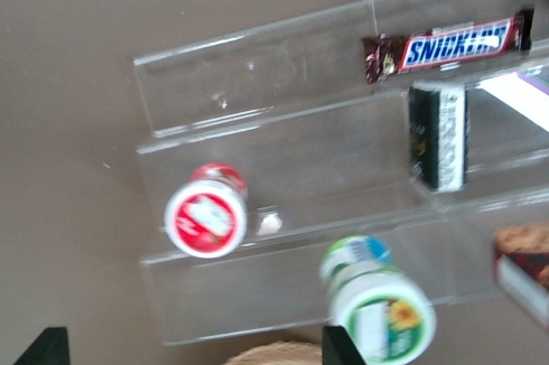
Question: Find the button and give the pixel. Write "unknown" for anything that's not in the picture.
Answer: unknown

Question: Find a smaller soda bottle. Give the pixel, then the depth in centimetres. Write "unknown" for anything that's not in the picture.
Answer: unknown

